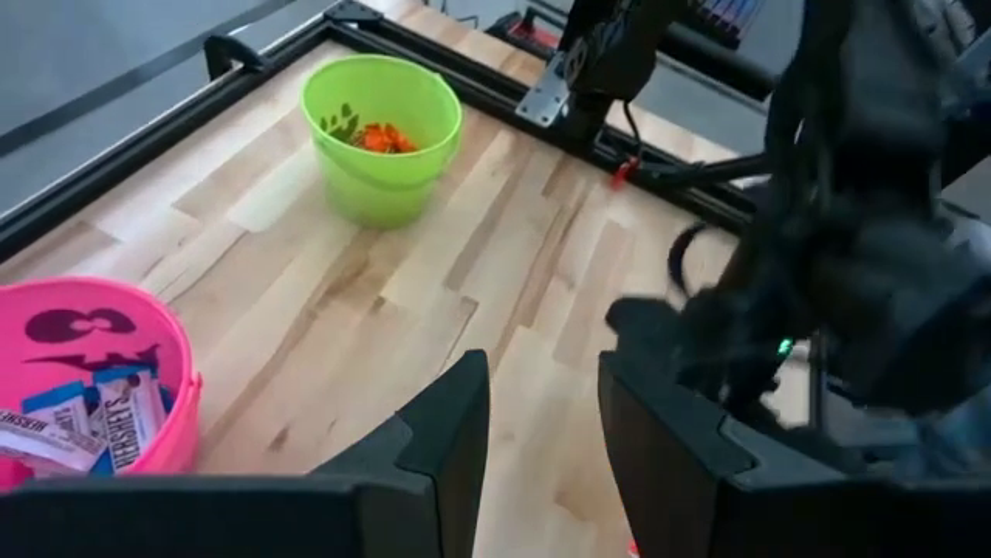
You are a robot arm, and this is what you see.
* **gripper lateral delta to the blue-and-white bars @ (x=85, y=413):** 29.2 centimeters to the left
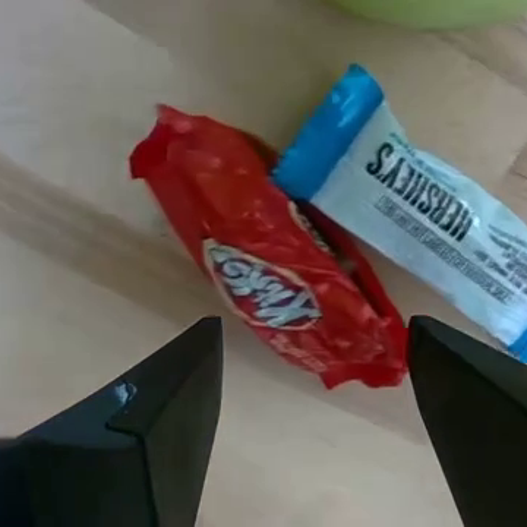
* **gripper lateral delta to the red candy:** 1.1 centimeters to the left
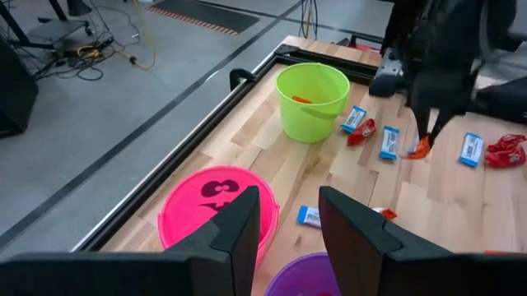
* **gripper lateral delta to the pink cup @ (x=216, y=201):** 9.1 centimeters to the left
